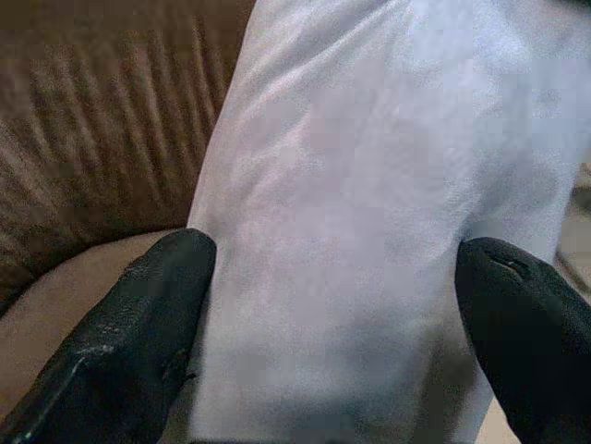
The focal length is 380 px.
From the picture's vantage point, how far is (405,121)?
0.089 m

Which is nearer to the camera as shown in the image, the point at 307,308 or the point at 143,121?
the point at 307,308

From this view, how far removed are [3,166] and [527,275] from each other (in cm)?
58.5

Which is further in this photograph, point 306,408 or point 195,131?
point 195,131

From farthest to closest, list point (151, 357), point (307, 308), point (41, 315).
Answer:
point (41, 315), point (307, 308), point (151, 357)

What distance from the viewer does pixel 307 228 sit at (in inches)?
3.62

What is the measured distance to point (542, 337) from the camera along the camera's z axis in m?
0.070

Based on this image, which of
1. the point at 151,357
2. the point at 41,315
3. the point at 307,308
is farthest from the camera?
the point at 41,315

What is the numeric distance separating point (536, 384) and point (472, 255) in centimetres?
3.0

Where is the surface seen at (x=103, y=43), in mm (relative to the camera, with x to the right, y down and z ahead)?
(-256, -234, 488)

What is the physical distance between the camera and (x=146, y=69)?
509mm

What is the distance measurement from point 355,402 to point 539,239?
62 millimetres

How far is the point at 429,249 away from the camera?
91 millimetres

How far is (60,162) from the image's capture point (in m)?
0.510

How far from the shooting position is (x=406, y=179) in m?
0.091

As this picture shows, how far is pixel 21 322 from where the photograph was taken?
0.506 m

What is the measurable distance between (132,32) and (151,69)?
0.050 m

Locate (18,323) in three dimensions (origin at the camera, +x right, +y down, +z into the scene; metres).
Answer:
(-0.381, 0.137, 0.505)

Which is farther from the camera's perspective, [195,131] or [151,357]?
[195,131]

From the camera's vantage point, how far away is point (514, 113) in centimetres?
9.3

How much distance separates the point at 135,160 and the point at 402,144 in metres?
0.534

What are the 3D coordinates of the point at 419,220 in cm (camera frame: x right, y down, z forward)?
(2.9, 0.0, 9.1)

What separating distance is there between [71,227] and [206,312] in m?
0.579
